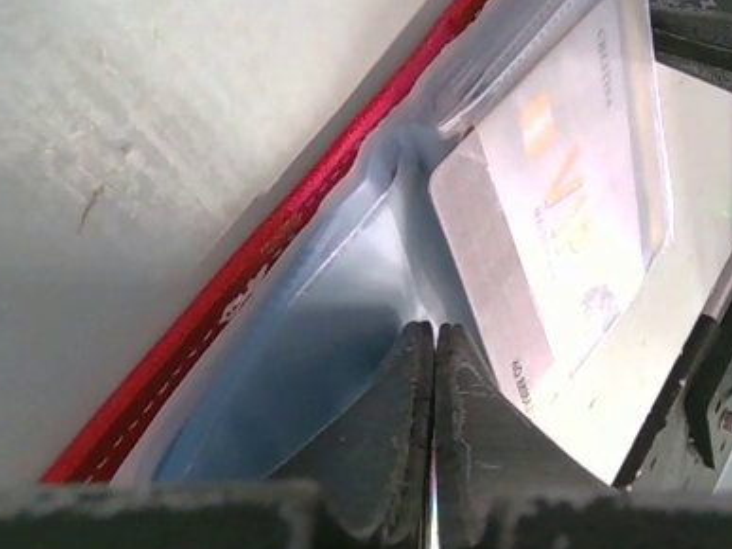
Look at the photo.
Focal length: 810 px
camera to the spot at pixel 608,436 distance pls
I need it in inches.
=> It's 10.5 inches away.
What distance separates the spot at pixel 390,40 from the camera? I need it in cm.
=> I'd say 12.8 centimeters.
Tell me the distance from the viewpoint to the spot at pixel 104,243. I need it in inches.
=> I'd estimate 4.0 inches.
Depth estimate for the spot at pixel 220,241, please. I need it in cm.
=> Close to 11.5 centimeters.
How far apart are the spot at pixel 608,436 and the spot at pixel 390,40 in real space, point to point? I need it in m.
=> approx 0.184 meters
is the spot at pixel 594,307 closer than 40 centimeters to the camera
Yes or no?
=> Yes
